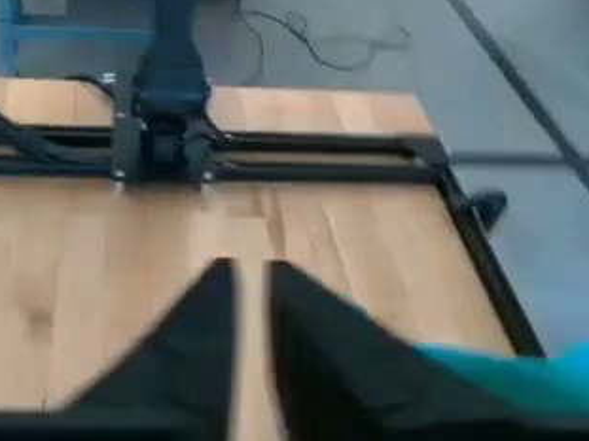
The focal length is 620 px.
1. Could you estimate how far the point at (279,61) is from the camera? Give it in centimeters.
About 250.8 cm from the camera.
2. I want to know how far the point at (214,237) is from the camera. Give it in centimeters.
Somewhere near 70.4 cm.
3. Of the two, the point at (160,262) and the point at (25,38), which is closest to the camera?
Going with the point at (160,262).
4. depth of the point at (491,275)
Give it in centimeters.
I'd say 74.6 cm.
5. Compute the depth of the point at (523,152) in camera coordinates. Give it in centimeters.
243.0 cm or so.
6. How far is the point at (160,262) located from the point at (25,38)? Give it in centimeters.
Looks like 159.0 cm.
